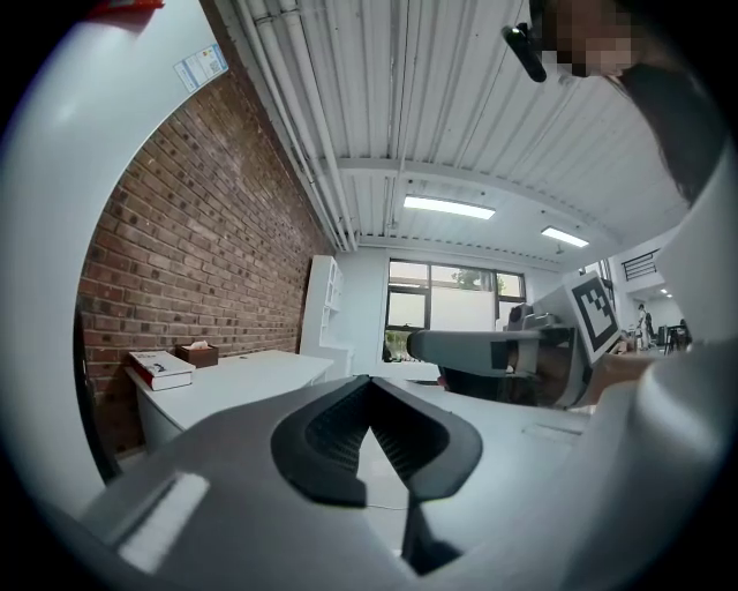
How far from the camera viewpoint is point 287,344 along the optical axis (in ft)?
6.146

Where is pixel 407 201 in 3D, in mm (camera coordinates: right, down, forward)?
(470, -1110, 1930)

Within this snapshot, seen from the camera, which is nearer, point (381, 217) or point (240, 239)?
point (240, 239)

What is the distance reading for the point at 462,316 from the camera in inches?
143.23

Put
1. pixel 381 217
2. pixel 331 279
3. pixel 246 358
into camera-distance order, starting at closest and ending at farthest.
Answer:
pixel 246 358 < pixel 331 279 < pixel 381 217

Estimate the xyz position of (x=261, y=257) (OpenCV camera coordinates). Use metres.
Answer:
(-0.885, -0.292, 1.288)

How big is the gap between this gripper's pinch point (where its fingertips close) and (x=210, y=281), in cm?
117.6

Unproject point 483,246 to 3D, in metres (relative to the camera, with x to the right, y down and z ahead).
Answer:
(2.623, -1.070, 3.476)

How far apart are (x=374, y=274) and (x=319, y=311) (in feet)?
5.719

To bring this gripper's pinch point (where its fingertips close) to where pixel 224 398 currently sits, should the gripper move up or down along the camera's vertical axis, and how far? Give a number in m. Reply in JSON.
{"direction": "down", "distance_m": 0.326}

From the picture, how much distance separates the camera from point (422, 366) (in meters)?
3.286

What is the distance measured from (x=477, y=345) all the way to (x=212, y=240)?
124.9 centimetres

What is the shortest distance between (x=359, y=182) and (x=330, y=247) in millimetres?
1341

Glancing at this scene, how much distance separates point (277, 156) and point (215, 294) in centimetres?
129.4

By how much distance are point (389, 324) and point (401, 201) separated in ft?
7.910

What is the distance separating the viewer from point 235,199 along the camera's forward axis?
0.902 m

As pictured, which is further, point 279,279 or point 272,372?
point 279,279

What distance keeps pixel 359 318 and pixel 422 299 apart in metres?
1.492

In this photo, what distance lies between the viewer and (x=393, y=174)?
1.766 meters

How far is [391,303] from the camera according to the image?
375.6cm

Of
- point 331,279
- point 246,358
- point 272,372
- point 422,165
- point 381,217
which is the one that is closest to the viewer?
point 272,372

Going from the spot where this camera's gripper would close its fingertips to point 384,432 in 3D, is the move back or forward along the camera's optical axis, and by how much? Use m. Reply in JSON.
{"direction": "back", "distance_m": 0.023}

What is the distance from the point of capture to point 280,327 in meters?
1.702

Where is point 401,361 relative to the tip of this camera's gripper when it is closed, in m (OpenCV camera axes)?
(0.681, 1.370, 3.321)

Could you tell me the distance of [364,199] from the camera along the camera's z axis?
255.2 centimetres

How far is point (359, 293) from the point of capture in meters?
3.455

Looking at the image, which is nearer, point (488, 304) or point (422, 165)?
point (422, 165)
